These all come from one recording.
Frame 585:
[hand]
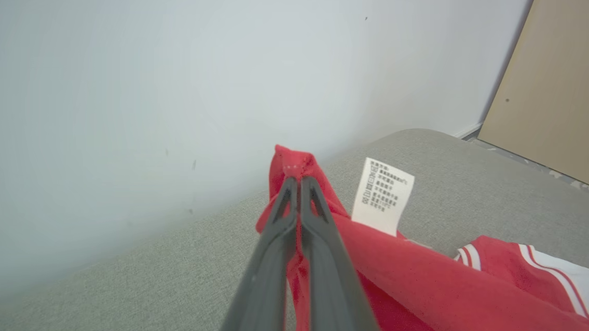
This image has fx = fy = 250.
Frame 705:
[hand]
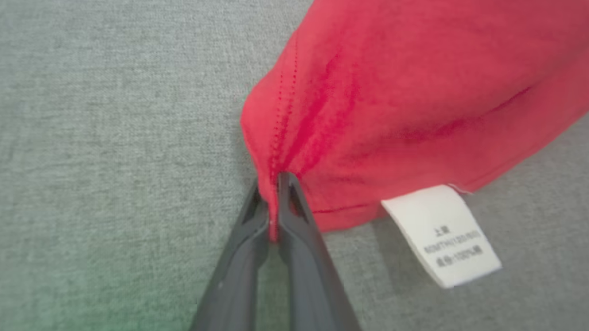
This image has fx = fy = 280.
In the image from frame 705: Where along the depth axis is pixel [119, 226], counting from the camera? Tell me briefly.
It's roughly 8.4 centimetres from the lens.
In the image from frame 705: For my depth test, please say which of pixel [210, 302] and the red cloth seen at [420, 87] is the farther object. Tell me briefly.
That would be the red cloth seen at [420, 87].
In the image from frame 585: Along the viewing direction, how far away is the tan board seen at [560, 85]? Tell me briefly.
88.9 centimetres from the camera.
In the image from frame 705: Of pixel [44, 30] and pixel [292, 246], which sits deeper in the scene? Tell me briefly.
pixel [44, 30]
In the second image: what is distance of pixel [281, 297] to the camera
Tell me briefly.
Close to 8.9 centimetres.
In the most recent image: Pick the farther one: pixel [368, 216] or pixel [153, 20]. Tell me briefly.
Pixel [153, 20] is further away.
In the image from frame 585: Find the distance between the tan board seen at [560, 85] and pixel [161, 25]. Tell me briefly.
Somewhere around 129.9 centimetres.
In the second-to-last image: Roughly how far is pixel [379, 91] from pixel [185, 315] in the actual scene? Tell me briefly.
Looks like 61.4 centimetres.
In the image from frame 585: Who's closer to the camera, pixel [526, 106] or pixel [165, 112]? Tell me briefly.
Pixel [165, 112] is closer.
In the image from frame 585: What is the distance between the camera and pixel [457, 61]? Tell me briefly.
Depth: 78.4 centimetres.
